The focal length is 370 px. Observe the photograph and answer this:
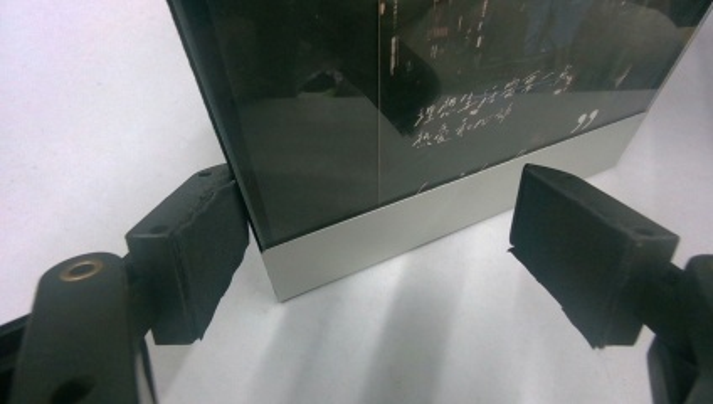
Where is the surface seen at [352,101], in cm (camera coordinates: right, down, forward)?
(-0.1, -2.2, 7.9)

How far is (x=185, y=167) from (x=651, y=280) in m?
0.15

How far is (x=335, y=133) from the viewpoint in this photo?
8.2 centimetres

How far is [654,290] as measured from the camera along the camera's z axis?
0.198ft

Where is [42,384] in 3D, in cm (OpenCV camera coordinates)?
(-3.9, 2.2, 4.5)

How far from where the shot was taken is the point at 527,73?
9.5 centimetres

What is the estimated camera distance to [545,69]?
0.318 feet

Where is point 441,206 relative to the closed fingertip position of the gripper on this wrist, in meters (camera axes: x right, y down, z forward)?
(0.023, 0.006, 0.013)

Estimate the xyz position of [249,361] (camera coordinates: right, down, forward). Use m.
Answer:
(-0.034, 0.050, 0.115)

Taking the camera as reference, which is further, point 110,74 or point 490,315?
point 110,74

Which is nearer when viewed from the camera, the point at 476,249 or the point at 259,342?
the point at 259,342

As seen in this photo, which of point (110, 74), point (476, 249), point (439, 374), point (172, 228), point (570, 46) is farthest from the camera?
point (110, 74)

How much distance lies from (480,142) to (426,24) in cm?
4.2

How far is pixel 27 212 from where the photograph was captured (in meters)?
0.14

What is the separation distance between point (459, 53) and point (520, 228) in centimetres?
4.4

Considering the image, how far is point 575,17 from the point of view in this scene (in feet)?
0.30

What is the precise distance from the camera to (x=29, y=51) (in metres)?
0.18

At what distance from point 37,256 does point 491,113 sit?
6.27 inches

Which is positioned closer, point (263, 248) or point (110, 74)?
point (263, 248)

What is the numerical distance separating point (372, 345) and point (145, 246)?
80 mm

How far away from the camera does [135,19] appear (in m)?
0.20

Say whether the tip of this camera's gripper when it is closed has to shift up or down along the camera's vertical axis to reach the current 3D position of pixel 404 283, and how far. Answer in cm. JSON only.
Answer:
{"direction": "down", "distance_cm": 3.4}

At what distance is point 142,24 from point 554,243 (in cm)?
22.9

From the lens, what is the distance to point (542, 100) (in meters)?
0.10

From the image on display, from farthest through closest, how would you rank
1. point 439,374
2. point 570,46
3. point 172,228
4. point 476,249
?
1. point 476,249
2. point 439,374
3. point 570,46
4. point 172,228

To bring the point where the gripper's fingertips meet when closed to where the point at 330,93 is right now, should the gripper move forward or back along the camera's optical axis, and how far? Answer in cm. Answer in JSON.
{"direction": "back", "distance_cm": 3.2}

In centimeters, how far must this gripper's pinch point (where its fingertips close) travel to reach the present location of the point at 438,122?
2.7
